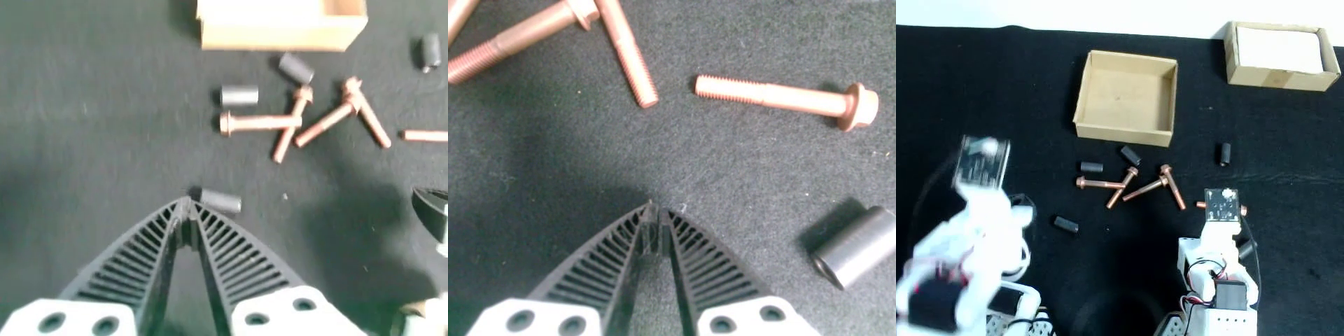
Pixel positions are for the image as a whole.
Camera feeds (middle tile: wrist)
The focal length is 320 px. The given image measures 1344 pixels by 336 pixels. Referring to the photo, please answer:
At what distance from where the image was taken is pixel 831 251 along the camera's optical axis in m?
0.132

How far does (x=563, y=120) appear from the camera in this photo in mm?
152

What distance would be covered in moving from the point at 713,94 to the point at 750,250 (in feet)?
0.238

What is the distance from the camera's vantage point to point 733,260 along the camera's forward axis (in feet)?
0.315

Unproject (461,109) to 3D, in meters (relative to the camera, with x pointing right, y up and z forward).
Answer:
(-0.100, 0.026, 0.154)

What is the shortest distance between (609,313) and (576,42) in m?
0.128

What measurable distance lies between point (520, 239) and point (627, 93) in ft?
0.277

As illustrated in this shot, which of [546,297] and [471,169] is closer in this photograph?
[546,297]

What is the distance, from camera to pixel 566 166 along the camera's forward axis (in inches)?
5.92

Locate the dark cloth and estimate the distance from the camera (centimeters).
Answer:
(540, 160), 15.1 centimeters

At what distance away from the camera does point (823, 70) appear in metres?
0.152

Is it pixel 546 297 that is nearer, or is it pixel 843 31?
pixel 546 297

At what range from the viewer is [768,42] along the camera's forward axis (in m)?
0.154

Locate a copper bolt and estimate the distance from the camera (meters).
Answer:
(783,99), 0.141 meters

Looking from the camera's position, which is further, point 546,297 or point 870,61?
point 870,61

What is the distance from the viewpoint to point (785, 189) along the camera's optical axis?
0.477 feet

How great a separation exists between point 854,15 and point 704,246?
0.137 meters

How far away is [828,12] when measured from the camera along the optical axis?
0.510 feet

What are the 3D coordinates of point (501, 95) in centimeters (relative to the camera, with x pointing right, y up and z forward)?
(-8.1, 3.3, 15.5)
